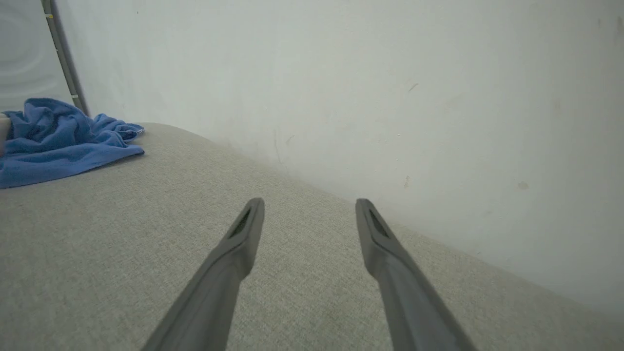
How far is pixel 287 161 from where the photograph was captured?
0.481 metres

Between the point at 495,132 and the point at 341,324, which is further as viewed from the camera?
the point at 495,132

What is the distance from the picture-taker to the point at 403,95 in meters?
0.302

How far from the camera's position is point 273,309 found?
14.5cm

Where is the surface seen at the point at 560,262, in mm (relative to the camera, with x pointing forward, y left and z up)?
(256, -281, -98)

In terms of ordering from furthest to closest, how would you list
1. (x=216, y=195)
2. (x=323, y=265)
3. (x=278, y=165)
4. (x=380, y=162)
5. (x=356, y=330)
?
(x=278, y=165)
(x=380, y=162)
(x=216, y=195)
(x=323, y=265)
(x=356, y=330)

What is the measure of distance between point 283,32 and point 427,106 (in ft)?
0.824

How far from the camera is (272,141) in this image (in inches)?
19.43

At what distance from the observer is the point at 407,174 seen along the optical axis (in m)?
0.335

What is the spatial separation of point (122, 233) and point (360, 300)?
0.186 metres

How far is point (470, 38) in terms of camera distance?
0.788ft

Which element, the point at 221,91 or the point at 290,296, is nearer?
the point at 290,296

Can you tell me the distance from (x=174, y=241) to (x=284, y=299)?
98mm

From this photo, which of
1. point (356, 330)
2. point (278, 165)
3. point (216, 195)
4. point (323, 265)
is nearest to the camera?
point (356, 330)

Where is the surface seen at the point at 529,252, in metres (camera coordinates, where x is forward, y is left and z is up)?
(0.272, -0.257, -0.091)

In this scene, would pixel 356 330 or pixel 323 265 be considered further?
pixel 323 265

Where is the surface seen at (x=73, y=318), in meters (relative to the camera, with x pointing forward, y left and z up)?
(0.125, 0.130, -0.079)

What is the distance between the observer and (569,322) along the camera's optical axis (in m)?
0.165

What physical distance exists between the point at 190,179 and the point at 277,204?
109 mm

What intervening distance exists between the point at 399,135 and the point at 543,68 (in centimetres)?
15.5

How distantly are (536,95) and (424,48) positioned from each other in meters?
0.121

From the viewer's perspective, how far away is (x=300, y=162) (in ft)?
1.513

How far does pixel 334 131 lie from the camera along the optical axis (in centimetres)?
38.8
